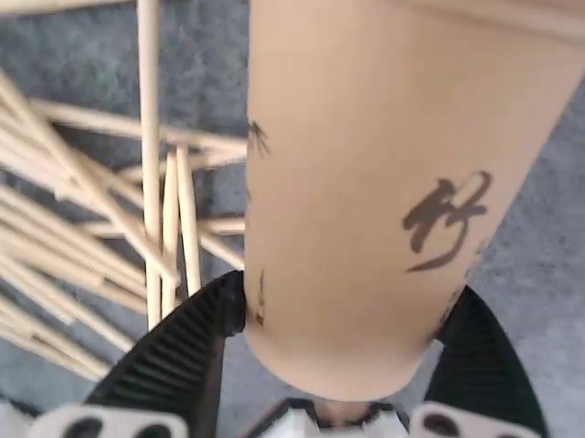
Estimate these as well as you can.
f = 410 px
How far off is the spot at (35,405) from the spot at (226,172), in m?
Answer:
Roughly 0.197 meters
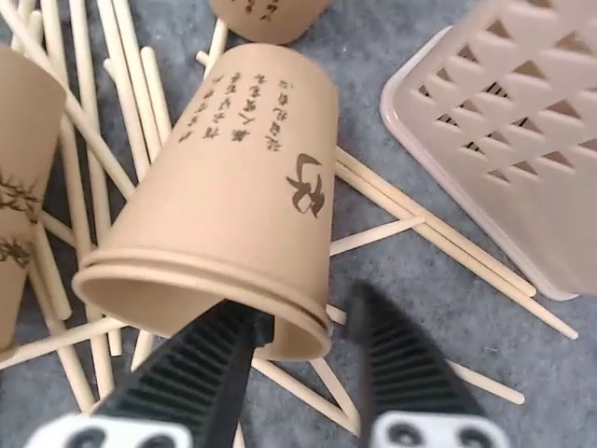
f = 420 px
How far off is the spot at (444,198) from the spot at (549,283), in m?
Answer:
Roughly 0.065 meters
